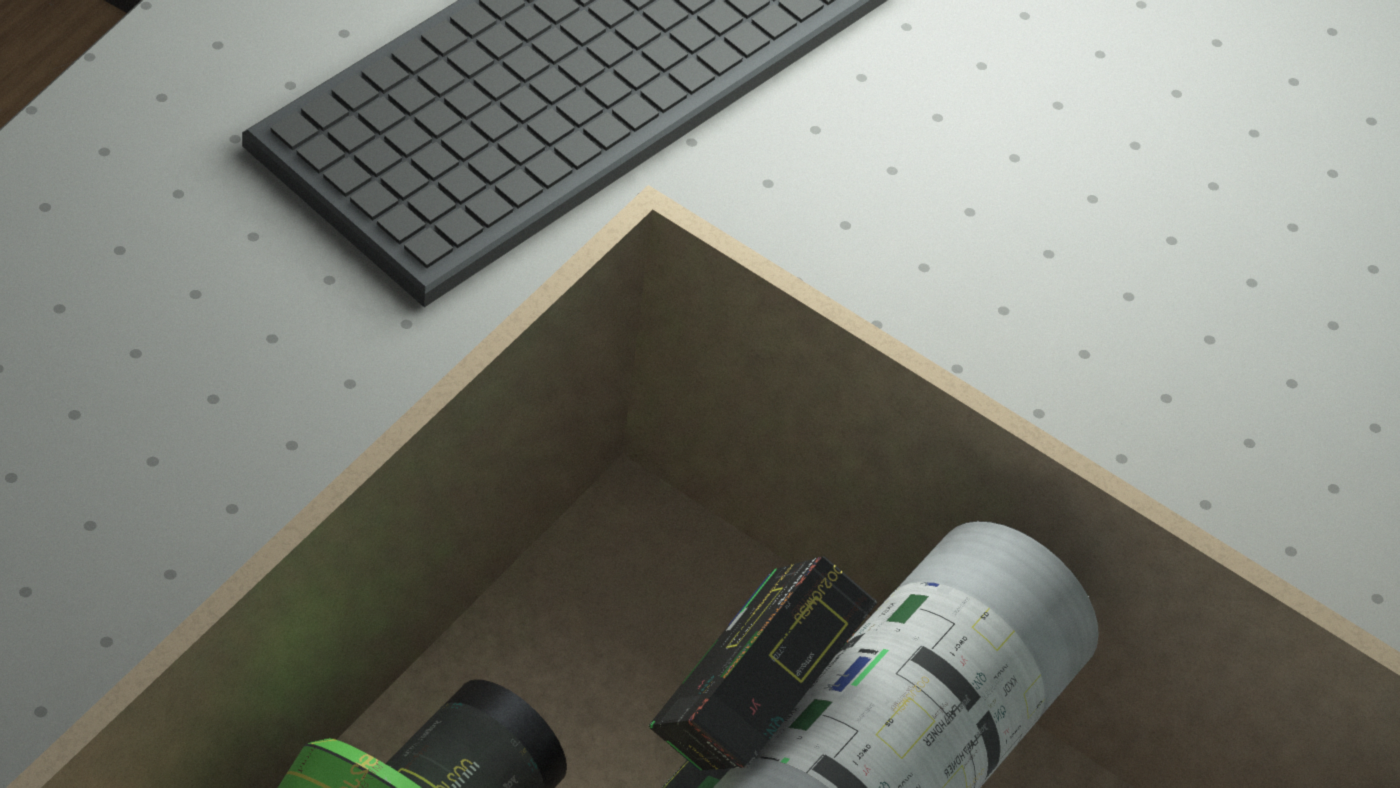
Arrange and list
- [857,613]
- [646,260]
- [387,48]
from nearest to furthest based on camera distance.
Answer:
[857,613], [646,260], [387,48]

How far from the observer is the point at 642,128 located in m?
1.74

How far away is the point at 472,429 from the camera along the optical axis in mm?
1467

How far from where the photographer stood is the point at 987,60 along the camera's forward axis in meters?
1.81

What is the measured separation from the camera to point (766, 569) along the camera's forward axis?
1600 mm

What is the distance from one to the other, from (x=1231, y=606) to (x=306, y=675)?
14.54 inches

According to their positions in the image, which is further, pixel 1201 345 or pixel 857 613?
pixel 1201 345

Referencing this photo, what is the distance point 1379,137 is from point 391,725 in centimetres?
60.2

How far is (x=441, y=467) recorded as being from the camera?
146.1cm

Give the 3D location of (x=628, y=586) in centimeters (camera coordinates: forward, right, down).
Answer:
(158.8, -3.1, 8.4)

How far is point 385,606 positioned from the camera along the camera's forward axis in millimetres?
1491

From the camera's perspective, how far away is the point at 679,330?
1545 millimetres

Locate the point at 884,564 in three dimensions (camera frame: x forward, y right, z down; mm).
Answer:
(1559, 79, 73)

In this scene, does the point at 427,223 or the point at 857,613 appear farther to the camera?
the point at 427,223

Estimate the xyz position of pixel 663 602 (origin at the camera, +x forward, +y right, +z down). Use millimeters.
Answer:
(1584, -16, 91)

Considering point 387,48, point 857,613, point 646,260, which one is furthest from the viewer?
point 387,48

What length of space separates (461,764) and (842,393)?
21.9 cm

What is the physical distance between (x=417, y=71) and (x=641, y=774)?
40.1 cm

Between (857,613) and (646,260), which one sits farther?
(646,260)

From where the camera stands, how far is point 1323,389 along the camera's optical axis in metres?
1.70

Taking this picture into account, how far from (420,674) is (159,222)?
281mm

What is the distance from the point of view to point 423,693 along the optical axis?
1.54m

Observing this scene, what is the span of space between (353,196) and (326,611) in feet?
1.02
